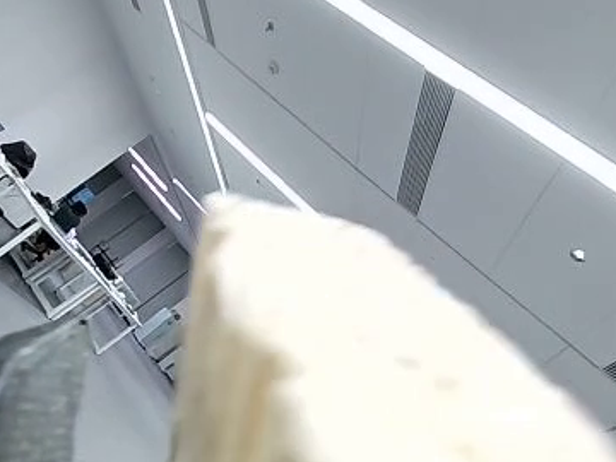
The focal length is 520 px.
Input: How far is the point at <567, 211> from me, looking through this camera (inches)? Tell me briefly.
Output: The point at <567, 211> has a depth from the camera of 89.8 inches.
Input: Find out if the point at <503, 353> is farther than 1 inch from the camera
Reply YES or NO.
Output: YES
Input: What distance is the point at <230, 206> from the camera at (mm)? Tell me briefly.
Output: The point at <230, 206> is at a depth of 89 millimeters.
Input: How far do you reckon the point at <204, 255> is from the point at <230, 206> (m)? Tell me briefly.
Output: The point at <204, 255> and the point at <230, 206> sit about 0.014 meters from each other.
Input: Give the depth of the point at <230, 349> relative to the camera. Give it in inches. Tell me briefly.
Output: From where the picture was taken, the point at <230, 349> is about 2.5 inches away.
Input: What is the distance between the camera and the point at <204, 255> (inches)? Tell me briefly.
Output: The point at <204, 255> sits 3.1 inches from the camera.
